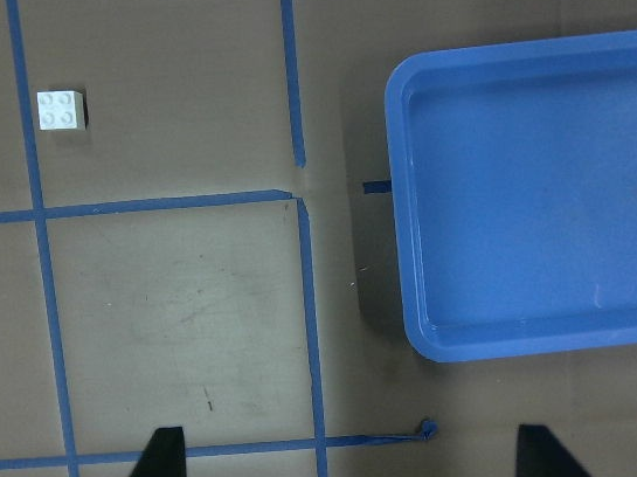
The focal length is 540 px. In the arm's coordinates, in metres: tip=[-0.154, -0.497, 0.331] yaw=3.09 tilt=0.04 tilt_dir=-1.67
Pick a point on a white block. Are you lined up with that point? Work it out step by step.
White block: pixel (60, 111)
Spot straight below the gripper: (327, 270)
Error right in the image: about -0.232 m
Error up in the image: about 0.148 m
Image right, in the arm's axes = (cos(yaw), sin(yaw)) = (cos(3.09), sin(3.09)) = (-0.999, 0.052)
Image up, in the arm's axes = (-sin(yaw), cos(yaw)) = (-0.052, -0.999)
Move = error right * image right + error up * image up = -0.232 * (-0.999, 0.052) + 0.148 * (-0.052, -0.999) = (0.224, -0.160) m
Target = tip + move = (-0.154, -0.497) + (0.224, -0.160) = (0.070, -0.657) m
Distance to move = sqrt(0.224^2 + (-0.160)^2) = 0.275 m
Lined up (within 0.02 m)? 0.275 >= 0.02, so no
